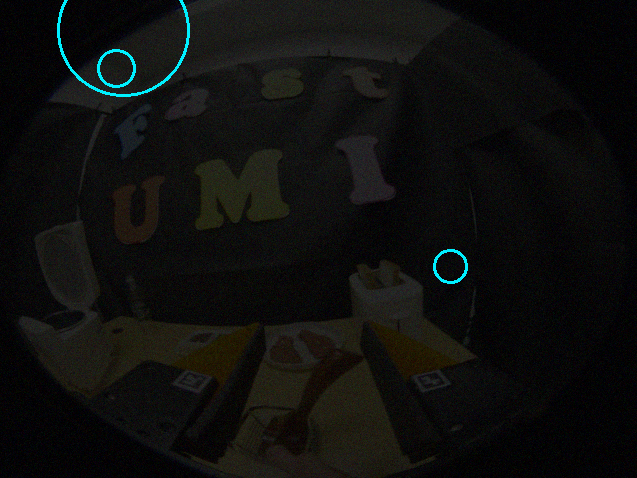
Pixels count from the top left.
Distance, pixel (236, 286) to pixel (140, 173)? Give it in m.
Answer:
0.723 m
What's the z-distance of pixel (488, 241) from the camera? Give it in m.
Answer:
0.614 m
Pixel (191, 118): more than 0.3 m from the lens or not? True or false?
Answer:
True
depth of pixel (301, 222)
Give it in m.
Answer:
0.708 m
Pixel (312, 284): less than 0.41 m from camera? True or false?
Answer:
False
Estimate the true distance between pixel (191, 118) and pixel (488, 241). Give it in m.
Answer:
1.374 m
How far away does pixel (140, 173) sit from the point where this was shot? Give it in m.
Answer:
0.647 m
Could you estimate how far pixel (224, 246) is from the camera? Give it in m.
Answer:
0.697 m
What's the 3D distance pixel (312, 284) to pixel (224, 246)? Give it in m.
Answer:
0.343 m
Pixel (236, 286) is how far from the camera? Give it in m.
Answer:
0.691 m
